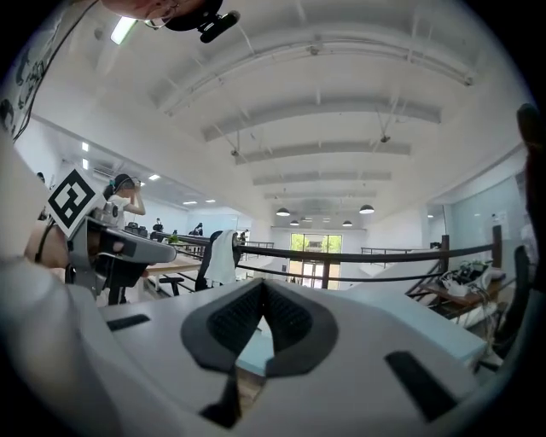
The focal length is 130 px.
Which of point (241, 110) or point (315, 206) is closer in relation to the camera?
point (241, 110)

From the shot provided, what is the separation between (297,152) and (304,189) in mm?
2396

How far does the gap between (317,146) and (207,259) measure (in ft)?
12.90

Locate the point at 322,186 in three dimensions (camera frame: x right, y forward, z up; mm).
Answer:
(2386, 5387, 1385)

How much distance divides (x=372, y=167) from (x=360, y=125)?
2.17 m

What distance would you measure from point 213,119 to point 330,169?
4137mm

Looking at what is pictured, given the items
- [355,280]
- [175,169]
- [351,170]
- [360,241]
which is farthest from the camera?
[360,241]

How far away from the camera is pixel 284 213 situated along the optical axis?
190.39 inches

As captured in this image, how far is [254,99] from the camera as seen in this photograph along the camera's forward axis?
6.630ft

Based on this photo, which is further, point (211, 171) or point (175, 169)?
point (211, 171)

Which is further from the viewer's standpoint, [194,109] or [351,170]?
[351,170]

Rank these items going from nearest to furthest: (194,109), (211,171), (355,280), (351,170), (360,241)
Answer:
(355,280) < (194,109) < (211,171) < (351,170) < (360,241)

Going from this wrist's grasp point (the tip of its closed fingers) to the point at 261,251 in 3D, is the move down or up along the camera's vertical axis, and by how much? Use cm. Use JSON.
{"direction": "down", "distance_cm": 29.4}

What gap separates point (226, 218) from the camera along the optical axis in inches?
228.86

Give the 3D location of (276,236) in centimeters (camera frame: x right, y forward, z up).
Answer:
(43.0, 702.5, -105.1)

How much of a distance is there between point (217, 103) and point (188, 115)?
0.78 m

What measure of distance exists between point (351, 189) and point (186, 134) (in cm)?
649.7

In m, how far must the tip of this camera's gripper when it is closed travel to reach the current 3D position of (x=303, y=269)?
7.92

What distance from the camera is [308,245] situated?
6.47 m

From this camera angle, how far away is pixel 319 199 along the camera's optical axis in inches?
254.82

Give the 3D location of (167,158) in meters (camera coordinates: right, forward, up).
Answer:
(-2.268, 2.305, 1.332)

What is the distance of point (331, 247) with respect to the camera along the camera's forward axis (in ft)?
20.02

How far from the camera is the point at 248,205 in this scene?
213.77 inches

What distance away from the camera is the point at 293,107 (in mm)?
2164

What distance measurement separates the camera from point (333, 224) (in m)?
6.34

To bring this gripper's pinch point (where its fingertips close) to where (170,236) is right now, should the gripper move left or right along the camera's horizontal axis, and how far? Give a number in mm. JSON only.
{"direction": "left", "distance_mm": 1330}

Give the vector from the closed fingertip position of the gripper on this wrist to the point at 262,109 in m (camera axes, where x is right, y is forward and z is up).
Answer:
(-0.133, 2.165, 2.349)
